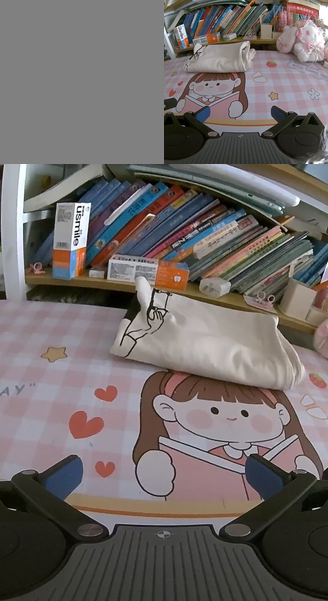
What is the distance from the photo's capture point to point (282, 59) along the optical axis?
0.345 meters

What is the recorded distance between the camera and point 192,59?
1.052 ft

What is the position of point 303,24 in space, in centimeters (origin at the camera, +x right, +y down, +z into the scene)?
(22.9, -22.3, 26.4)

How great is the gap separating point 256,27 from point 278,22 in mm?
110

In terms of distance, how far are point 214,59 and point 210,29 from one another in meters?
0.255

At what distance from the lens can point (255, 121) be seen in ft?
0.594

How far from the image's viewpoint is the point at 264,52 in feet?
1.276

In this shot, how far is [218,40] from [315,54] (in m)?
0.443

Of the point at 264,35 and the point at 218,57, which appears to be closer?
the point at 218,57

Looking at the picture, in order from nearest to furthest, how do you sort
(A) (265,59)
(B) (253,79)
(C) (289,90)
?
(C) (289,90) → (B) (253,79) → (A) (265,59)

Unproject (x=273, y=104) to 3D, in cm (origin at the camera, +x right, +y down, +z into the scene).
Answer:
(6.5, 5.2, 20.7)

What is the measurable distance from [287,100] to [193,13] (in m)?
0.585

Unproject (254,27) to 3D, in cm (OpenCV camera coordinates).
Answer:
(4.5, -27.0, 40.9)

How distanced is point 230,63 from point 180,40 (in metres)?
0.368

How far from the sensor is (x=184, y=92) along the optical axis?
0.248 metres

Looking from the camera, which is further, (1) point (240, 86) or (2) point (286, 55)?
(2) point (286, 55)

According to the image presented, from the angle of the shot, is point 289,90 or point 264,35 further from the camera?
point 264,35

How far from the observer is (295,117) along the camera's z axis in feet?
0.234

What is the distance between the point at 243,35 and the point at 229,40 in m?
0.084

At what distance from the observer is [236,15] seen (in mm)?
379

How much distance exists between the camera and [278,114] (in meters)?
0.105

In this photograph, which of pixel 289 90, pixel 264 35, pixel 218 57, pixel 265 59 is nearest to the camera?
pixel 289 90

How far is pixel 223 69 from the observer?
0.283 metres
